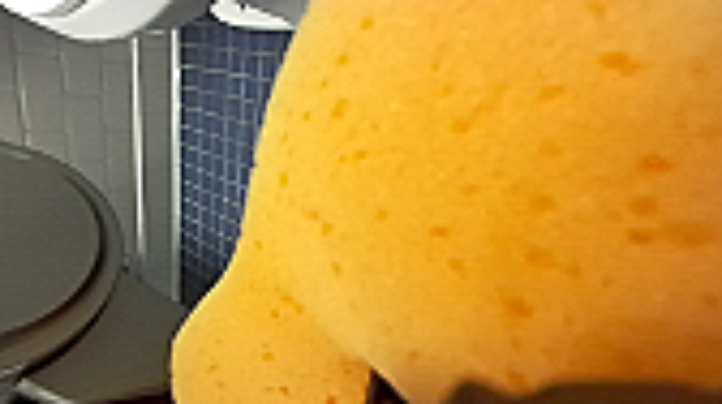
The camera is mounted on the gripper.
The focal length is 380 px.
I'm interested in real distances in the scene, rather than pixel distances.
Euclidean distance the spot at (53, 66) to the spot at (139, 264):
53.9 cm
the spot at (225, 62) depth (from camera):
84.8 cm
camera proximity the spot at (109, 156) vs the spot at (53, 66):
The spot at (53, 66)
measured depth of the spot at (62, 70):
80.3 cm
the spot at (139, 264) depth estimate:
106.5 cm
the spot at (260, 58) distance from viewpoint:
78.6 cm
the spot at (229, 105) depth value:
86.6 cm
